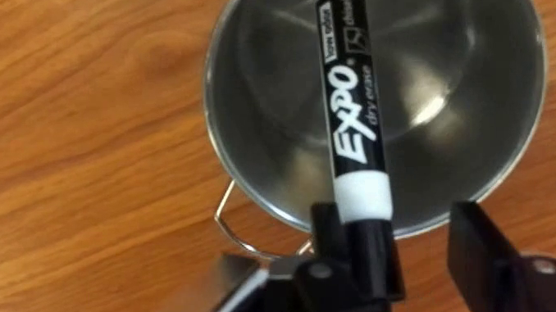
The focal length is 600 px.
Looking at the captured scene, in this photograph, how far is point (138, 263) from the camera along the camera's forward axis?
26.8 centimetres

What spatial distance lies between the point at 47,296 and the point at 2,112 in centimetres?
8.9

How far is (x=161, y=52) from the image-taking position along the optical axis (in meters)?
0.23

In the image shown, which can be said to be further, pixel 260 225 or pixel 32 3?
pixel 260 225

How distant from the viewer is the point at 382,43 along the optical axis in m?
0.22

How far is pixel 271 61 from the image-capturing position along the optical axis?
22.4 cm

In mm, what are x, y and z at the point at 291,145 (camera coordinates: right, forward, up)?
(5, 227, 4)

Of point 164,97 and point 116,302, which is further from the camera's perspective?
point 116,302

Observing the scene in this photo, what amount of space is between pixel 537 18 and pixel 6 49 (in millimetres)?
189

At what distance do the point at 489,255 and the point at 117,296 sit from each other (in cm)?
19.0

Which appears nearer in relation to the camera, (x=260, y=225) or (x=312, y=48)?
(x=312, y=48)

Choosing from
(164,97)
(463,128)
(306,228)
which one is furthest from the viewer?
(164,97)

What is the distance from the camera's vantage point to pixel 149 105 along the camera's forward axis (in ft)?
0.79

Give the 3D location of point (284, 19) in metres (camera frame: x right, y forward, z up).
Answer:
(0.002, 0.218, 0.049)

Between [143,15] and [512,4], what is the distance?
0.13m

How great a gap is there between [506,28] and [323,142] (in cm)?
8.1

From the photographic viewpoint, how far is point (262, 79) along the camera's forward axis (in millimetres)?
226

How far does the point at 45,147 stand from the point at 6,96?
25mm

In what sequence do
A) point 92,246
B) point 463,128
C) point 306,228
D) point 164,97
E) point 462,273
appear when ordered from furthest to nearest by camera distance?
1. point 92,246
2. point 164,97
3. point 463,128
4. point 306,228
5. point 462,273

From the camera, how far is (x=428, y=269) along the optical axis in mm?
262

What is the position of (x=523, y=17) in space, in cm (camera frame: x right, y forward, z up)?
(6.5, 15.8, 3.7)

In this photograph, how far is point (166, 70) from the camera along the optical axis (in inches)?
9.19

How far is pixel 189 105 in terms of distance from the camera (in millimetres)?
238
